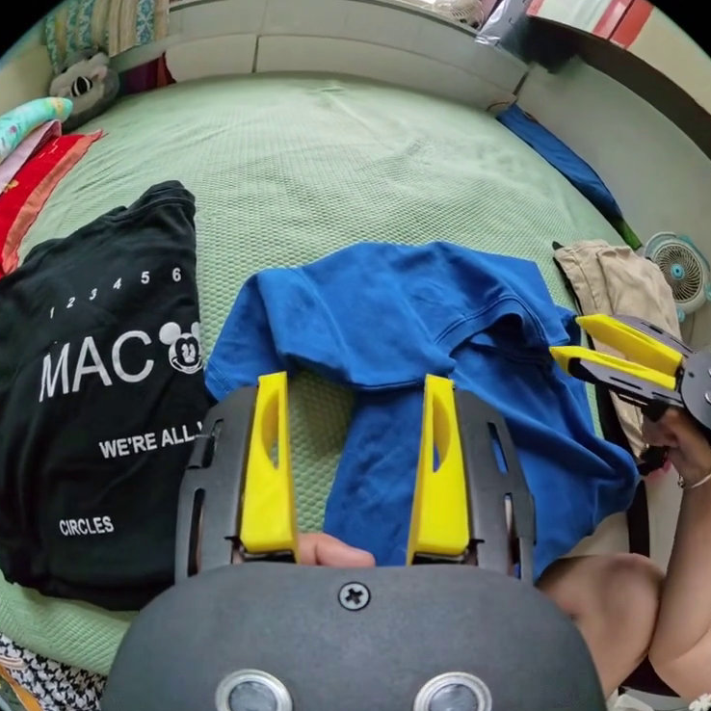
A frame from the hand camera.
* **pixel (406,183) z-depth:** 48cm
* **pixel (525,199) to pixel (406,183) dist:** 39cm
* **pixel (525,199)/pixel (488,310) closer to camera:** pixel (488,310)
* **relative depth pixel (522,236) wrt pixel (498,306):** 19cm
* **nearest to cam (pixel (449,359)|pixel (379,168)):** pixel (449,359)
